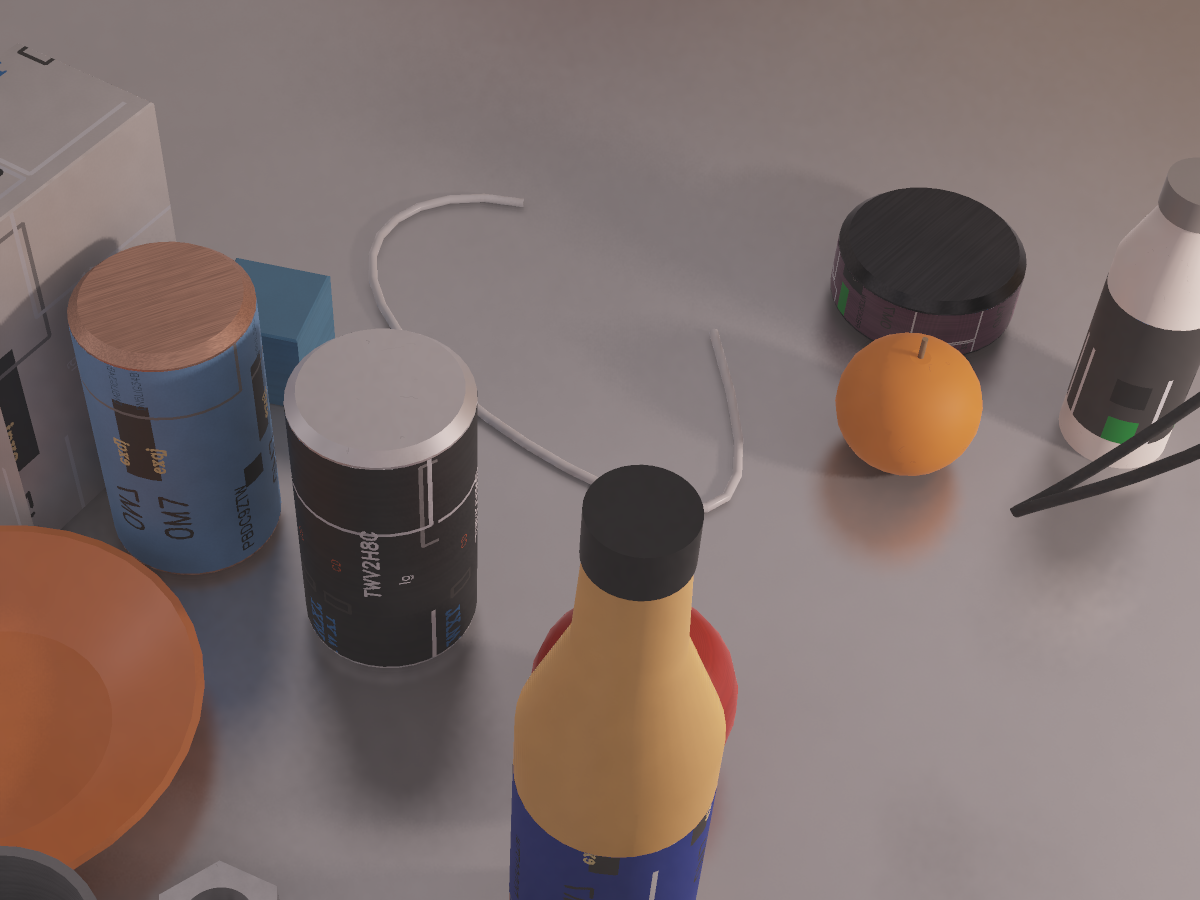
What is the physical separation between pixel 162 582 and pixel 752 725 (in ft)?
0.75

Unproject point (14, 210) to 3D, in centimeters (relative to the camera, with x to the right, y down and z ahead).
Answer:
(-20.0, -8.2, 61.7)

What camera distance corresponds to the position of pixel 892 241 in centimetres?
81.4

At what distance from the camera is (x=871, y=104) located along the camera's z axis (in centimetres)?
94.0

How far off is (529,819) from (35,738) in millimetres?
228

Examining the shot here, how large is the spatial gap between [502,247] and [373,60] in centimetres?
15.9

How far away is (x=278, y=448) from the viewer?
2.489ft

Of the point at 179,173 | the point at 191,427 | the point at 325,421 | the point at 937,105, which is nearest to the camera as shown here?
the point at 325,421

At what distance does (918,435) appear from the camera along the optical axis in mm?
729

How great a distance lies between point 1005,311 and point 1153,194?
15.0 centimetres

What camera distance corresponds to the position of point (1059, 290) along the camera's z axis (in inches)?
33.48

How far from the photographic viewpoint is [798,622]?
712 millimetres

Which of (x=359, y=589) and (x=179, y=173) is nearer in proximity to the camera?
(x=359, y=589)

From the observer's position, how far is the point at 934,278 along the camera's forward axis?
0.80m

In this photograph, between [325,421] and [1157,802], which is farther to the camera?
[1157,802]

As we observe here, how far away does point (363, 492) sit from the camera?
1.992ft

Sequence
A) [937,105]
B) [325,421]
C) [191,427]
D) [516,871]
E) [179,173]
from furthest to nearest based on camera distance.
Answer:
[937,105]
[179,173]
[191,427]
[325,421]
[516,871]

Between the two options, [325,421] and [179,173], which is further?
[179,173]

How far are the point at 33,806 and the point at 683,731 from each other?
0.890ft

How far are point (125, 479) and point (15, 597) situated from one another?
6.7 centimetres

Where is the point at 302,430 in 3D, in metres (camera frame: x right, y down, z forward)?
(-0.099, -0.007, 0.605)

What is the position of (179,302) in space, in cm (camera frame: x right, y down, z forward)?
(-14.9, -5.2, 64.0)

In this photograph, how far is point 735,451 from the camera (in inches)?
30.16
